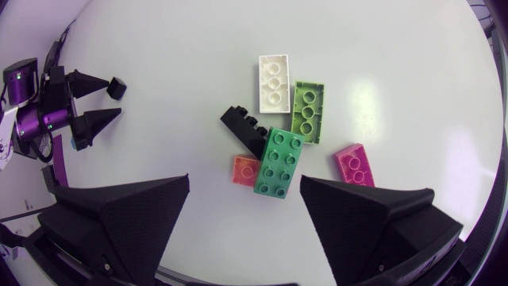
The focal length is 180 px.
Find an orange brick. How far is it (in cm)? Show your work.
Pixel: (241, 168)
Endpoints: (241, 184), (248, 155)
Apparent size = √((248 - 241)² + (184 - 155)²) = 30 px
Actual size ≈ 3.3 cm
Distance = focal length · actual size / apparent size = 180 · 3.3 / 30 = 19.8 cm
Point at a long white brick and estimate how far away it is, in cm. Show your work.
Pixel: (273, 79)
Endpoints: (259, 84), (289, 84)
Apparent size = 289 - 259 = 30 px
Actual size ≈ 3.2 cm
Distance = focal length · actual size / apparent size = 180 · 3.2 / 30 = 19.2 cm
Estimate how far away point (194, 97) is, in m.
0.23
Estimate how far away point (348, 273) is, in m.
0.05
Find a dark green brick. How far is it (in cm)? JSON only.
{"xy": [279, 161], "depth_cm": 15.9}
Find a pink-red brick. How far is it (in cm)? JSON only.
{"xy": [355, 165], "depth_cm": 16.4}
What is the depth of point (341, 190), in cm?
6.7
